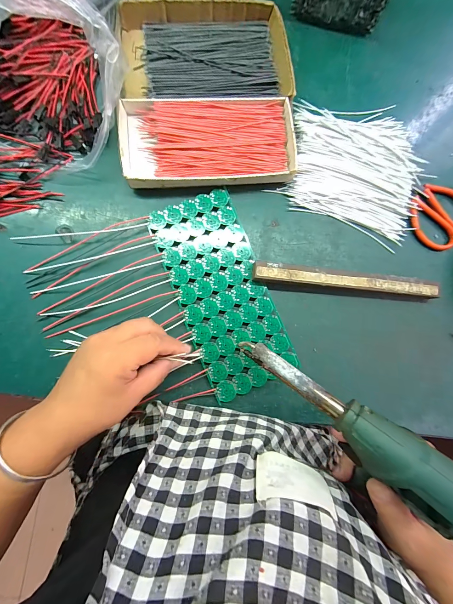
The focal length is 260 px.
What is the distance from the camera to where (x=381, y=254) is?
0.316 meters

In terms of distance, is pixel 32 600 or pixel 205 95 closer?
pixel 32 600

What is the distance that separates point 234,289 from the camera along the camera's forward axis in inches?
11.34

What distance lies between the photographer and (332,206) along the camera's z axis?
1.021ft

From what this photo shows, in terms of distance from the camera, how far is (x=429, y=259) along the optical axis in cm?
32.0

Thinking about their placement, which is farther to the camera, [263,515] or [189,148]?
[189,148]

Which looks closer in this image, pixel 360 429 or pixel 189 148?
pixel 360 429

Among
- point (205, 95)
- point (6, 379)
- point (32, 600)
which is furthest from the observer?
point (205, 95)

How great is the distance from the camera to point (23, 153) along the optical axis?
0.279 metres

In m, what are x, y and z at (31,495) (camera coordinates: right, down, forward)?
(-0.176, 0.173, 0.234)

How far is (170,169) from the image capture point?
0.291 meters

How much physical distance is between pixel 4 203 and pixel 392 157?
440 mm

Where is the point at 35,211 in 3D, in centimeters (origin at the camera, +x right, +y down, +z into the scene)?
(-20.6, -9.8, 28.1)

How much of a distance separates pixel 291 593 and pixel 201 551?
0.054 m

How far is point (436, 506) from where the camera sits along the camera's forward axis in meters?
0.161

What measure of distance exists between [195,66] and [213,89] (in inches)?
1.29

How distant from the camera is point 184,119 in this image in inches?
11.34

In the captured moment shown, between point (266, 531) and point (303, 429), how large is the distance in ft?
0.437

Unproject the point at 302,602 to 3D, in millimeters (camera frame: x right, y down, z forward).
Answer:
(42, 167, 145)

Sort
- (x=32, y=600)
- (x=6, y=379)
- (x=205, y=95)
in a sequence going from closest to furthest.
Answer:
(x=32, y=600)
(x=6, y=379)
(x=205, y=95)

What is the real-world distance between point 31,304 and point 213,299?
0.623 ft

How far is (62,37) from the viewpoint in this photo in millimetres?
288

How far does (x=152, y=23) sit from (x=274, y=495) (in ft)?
1.576
